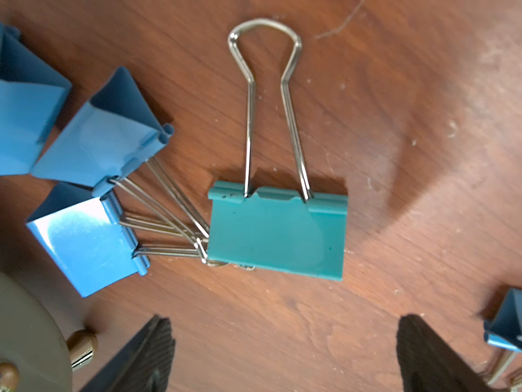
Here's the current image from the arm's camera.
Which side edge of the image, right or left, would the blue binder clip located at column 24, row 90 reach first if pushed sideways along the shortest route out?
left
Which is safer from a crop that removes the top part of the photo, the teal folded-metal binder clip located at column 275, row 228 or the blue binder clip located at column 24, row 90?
the teal folded-metal binder clip
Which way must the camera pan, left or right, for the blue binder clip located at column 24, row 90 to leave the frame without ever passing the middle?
right
